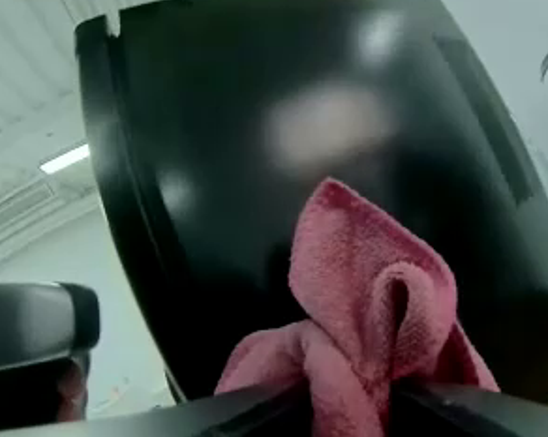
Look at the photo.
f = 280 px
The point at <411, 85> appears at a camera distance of 217 millimeters.
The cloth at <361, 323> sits 94 millimeters from the camera.
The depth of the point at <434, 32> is 251 millimeters.
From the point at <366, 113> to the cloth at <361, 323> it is 160 millimeters.
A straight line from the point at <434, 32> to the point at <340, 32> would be 132 millimeters long.
